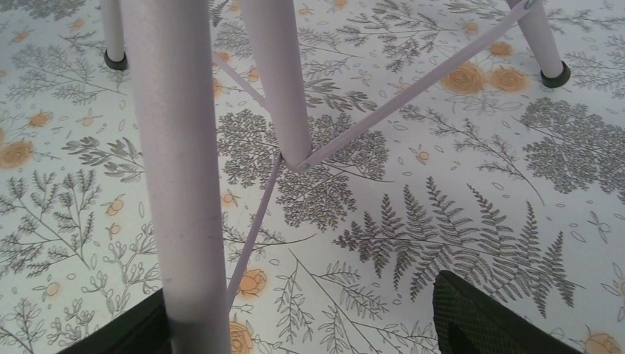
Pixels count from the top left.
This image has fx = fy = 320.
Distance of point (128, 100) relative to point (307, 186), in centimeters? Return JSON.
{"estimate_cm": 20}
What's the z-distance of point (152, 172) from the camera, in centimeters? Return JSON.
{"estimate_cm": 6}
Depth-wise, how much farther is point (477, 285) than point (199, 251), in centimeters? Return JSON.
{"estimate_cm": 14}
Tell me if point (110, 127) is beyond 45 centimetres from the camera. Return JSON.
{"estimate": false}
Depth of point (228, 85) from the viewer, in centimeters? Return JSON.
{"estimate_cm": 30}
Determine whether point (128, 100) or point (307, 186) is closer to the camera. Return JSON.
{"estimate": "point (307, 186)"}
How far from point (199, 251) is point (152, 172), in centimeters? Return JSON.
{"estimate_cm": 2}
